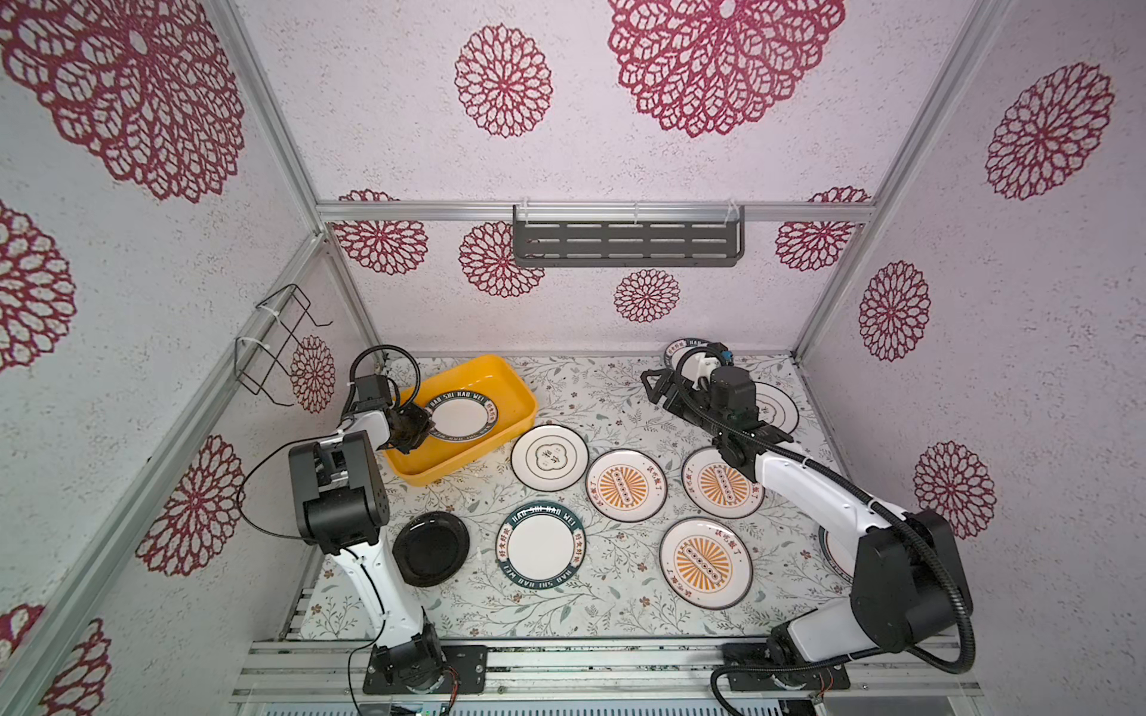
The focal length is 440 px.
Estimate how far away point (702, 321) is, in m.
1.23
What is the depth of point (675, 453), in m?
1.04
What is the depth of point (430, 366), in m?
1.23
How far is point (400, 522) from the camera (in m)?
0.93
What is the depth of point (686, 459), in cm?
101.4
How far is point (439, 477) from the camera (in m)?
0.99
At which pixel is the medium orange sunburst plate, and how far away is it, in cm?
(627, 485), 97.7 cm
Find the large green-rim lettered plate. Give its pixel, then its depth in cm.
(541, 545), 88.9 cm
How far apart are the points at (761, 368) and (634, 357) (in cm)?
34.8
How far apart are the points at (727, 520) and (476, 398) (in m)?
0.65
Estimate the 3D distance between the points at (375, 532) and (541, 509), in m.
0.42
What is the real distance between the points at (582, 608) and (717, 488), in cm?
38.5
